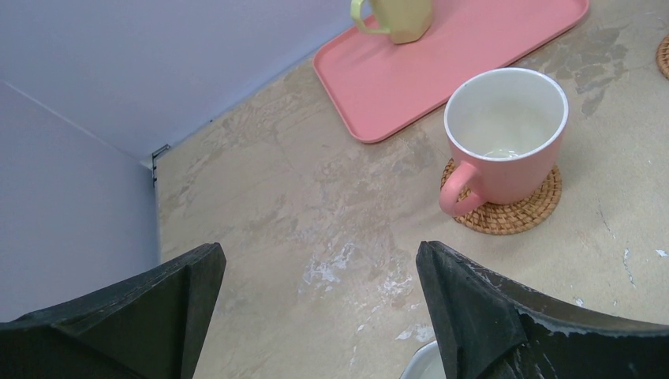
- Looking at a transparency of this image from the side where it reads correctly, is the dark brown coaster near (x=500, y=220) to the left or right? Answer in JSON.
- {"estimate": "right"}
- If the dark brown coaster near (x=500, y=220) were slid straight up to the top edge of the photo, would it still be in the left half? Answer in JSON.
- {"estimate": "no"}
